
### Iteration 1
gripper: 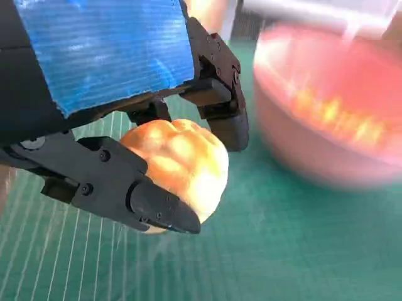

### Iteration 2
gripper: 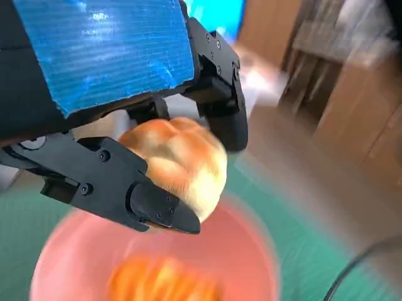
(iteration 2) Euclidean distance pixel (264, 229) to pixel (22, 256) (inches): 13
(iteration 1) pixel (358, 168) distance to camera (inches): 8
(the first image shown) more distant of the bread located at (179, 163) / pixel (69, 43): bread located at (179, 163)
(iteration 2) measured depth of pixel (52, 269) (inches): 7
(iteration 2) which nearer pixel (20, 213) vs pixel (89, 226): pixel (89, 226)
